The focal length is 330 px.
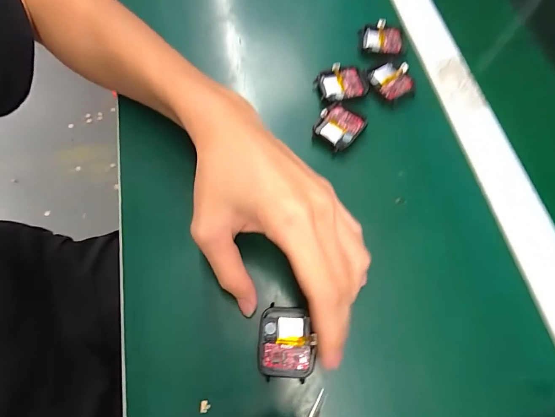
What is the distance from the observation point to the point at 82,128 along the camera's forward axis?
3.910 feet

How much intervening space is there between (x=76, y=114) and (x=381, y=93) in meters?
1.215

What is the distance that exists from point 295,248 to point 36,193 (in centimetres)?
119.9

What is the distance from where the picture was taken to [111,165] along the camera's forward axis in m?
1.125

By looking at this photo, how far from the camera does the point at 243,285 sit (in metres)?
0.218

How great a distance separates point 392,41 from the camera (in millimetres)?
328

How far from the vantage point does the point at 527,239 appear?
10.66 inches

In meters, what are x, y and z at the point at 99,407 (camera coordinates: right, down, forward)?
(-0.200, 0.222, 0.369)

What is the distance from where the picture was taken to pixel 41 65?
108.5 centimetres

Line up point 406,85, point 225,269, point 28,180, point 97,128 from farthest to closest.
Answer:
point 97,128 → point 28,180 → point 406,85 → point 225,269

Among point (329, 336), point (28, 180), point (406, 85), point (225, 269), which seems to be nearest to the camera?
point (329, 336)

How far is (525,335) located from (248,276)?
0.661 feet

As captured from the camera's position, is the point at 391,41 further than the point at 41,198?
No

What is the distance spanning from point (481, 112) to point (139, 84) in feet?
0.979

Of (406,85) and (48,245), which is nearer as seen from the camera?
(406,85)

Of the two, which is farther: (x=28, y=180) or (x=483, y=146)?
(x=28, y=180)

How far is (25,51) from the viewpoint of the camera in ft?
0.829

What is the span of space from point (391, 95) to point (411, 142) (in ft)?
0.174

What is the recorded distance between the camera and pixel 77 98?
116.2cm

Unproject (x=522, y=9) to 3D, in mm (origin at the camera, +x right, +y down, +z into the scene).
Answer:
(506, -410, 680)

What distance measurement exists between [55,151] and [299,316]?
1.154 meters

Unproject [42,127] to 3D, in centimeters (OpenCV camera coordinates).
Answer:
(-79.7, -27.4, 111.8)

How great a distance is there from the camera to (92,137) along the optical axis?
120.1cm
